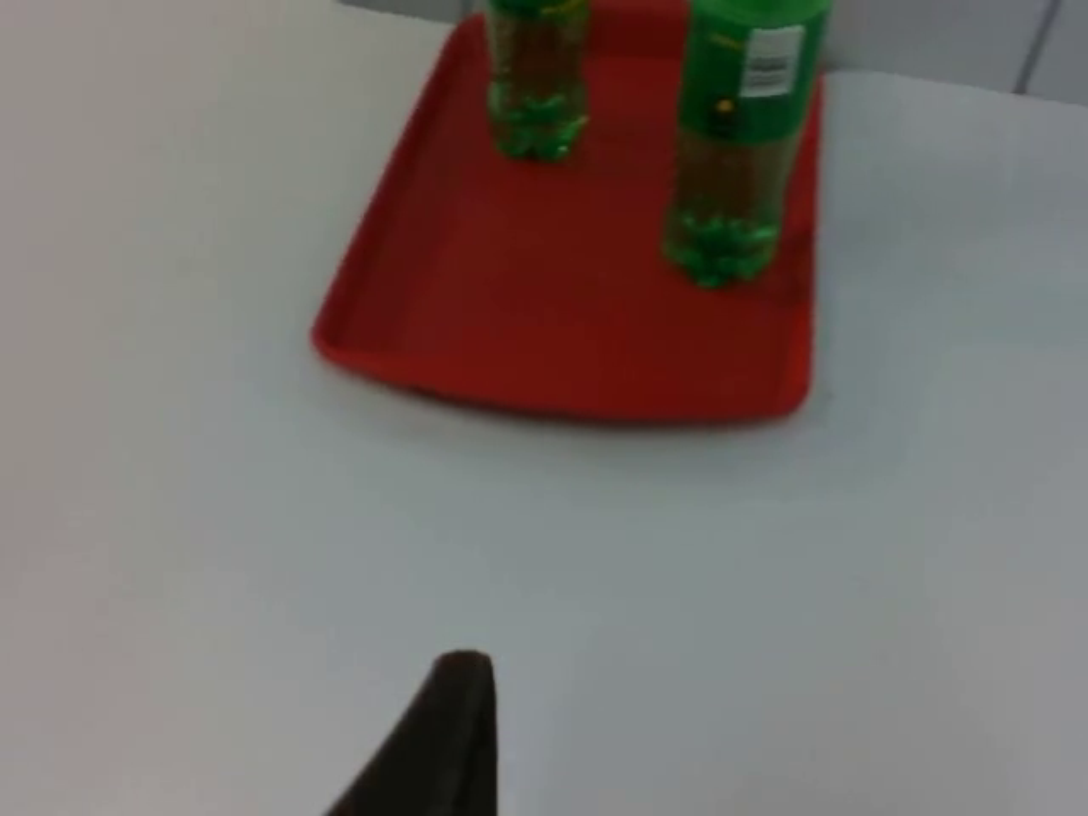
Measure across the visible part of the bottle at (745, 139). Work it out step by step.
Actual span ≈ 5.8 cm
Endpoints: (678, 130), (796, 147)
Span in the image = √((796 − 678)² + (147 − 130)²) = 119 px
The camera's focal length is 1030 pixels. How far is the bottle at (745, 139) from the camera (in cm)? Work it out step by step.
Depth = focal length × actual span ÷ span in the image = 1030 × 5.8 ÷ 119 = 50.2 cm
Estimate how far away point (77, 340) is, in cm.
55.3
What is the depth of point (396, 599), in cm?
44.7
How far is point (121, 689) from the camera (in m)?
0.422
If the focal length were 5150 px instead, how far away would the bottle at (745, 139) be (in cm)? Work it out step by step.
Depth = focal length × actual span ÷ span in the image = 5150 × 5.8 ÷ 119 = 251.0 cm
